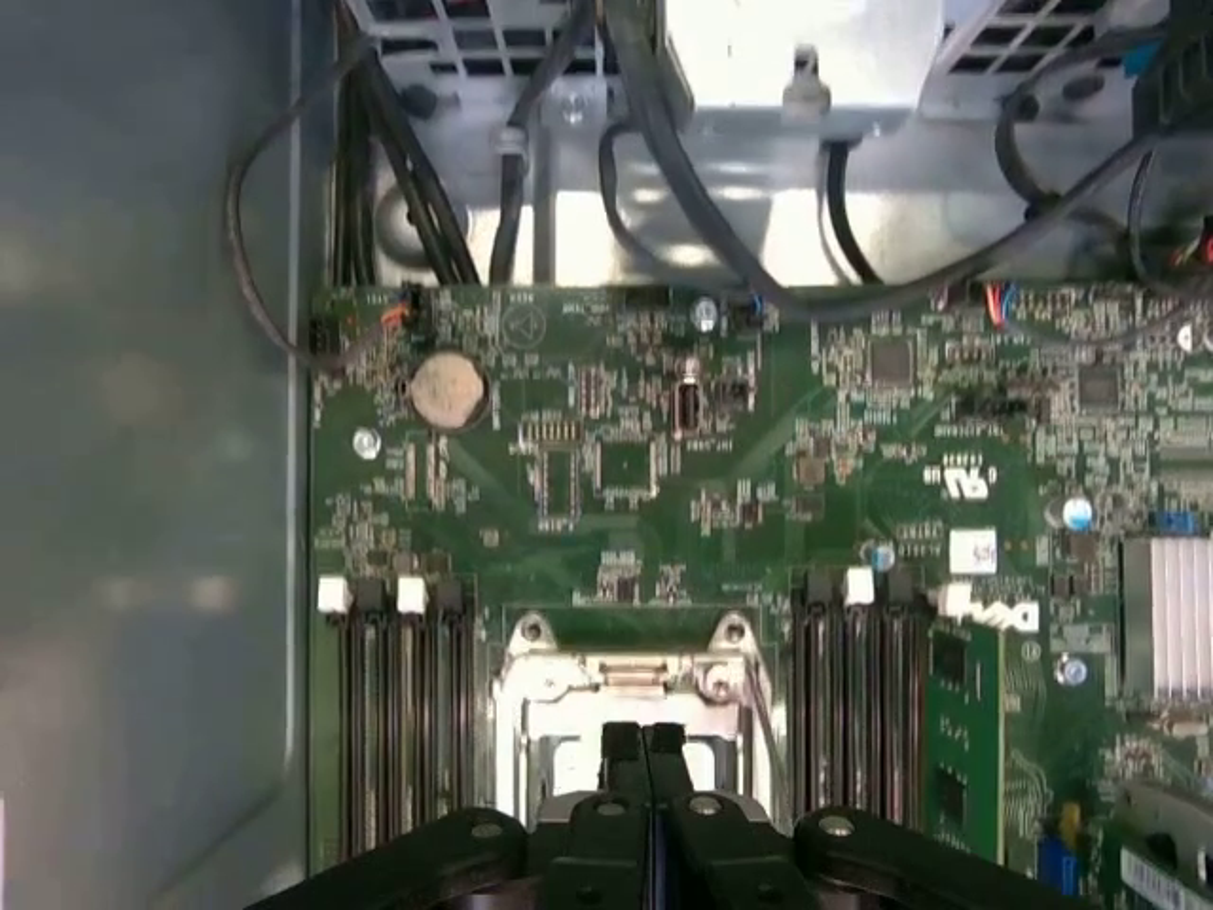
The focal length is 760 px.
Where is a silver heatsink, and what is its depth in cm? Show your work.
Pixel: (1168, 569)
Edge pixels: (1167, 539), (1167, 702)
Size in pixels = 702 - 539 = 163 px
Physical size ~ 4.3 cm
Distance from the camera = focal length * physical size / size in pixels = 760 * 4.3 / 163 = 20.0 cm
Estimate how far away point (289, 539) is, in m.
0.203
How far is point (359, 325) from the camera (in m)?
0.212
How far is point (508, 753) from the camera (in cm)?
20.5
